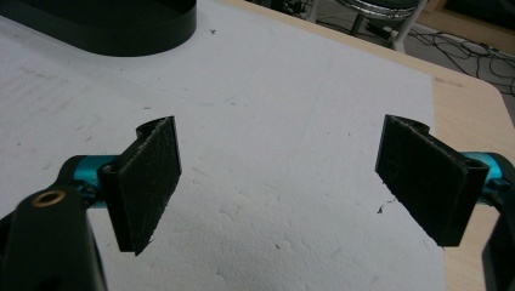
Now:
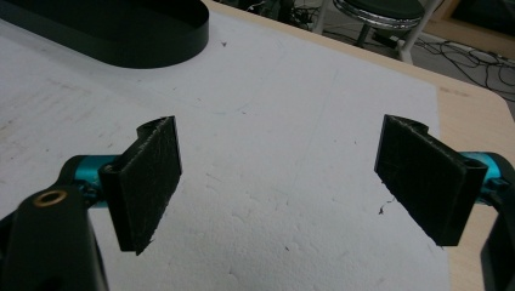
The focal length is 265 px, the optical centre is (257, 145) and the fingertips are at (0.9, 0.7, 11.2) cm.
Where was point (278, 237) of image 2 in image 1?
[269, 234]
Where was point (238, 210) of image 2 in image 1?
[226, 206]
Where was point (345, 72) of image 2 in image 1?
[339, 61]
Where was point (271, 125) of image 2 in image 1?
[262, 116]
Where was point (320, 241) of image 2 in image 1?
[312, 239]
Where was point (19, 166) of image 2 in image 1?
out of view
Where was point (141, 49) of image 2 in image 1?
[123, 35]
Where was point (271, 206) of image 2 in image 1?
[261, 202]
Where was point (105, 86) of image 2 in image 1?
[84, 75]
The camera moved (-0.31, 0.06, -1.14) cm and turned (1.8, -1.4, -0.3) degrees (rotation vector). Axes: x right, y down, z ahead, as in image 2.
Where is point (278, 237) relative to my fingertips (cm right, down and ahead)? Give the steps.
In image 1: (269, 234)
Lens distortion: small
With the camera's turn undone = (269, 234) rotated by (-1.8, 1.4, 0.3) degrees = (275, 244)
Shift in y = 244 - 237 = 7 px, too small to triangulate
Depth by eye ≈ 18.2 cm
Right of the camera = (x - centre x) · depth / focal length = (278 - 257) · 18.2 / 265 = 1.4 cm
Down from the camera = (y - centre y) · depth / focal length = (237 - 145) · 18.2 / 265 = 6.3 cm
From the fingertips = (right, down, depth) - fingertips = (1.4, 6.3, 18.2) - (0.9, 0.7, 11.2) = (0.5, 5.6, 7.0) cm
Would the fingertips close on that exact spot? no
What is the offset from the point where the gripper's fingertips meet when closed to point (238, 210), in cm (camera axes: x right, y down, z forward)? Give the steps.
In image 1: (226, 206)
Lens distortion: small
With the camera's turn undone = (226, 206) rotated by (-1.8, 1.4, 0.3) degrees = (232, 215)
Shift in x = 232 - 238 = -6 px, too small to triangulate
Depth by eye ≈ 19.1 cm
Right of the camera = (x - centre x) · depth / focal length = (238 - 257) · 19.1 / 265 = -1.4 cm
Down from the camera = (y - centre y) · depth / focal length = (210 - 145) · 19.1 / 265 = 4.7 cm
From the fingertips = (right, down, depth) - fingertips = (-1.4, 4.7, 19.1) - (0.9, 0.7, 11.2) = (-2.3, 4.0, 7.9) cm
Would the fingertips close on that exact spot? no
